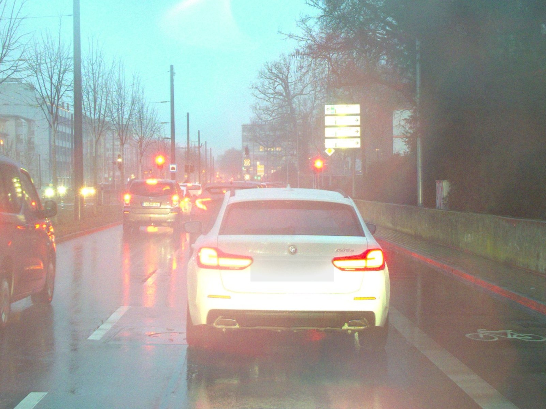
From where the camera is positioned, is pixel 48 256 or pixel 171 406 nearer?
pixel 171 406

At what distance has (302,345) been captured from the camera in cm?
982

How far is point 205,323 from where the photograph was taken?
9.82 meters

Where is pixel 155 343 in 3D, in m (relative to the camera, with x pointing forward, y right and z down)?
(9.77, -0.99, 1.15)

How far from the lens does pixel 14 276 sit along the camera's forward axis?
34.4 ft

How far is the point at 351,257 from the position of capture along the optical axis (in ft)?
32.2

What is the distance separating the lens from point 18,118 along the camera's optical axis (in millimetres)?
10447

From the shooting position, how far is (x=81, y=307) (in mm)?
10508

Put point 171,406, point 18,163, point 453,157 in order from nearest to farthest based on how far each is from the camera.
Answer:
point 171,406
point 18,163
point 453,157

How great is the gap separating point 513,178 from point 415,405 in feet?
52.0

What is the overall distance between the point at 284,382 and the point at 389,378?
0.87 m

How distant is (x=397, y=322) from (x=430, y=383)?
0.58 metres

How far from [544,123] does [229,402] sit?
1428 cm

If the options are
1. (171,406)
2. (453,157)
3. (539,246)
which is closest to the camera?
(171,406)

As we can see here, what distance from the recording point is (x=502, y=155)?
25.9m

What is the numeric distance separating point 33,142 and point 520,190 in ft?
53.0

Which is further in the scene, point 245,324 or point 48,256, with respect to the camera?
point 48,256

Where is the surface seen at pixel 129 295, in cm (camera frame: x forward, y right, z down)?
(1061, -130, 82)

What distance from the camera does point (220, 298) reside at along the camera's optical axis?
387 inches

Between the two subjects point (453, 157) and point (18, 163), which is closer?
point (18, 163)

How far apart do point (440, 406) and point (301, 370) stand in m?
1.17

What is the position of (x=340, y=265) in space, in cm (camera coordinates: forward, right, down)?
(984, 57, 51)

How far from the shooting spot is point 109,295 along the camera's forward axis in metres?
9.78
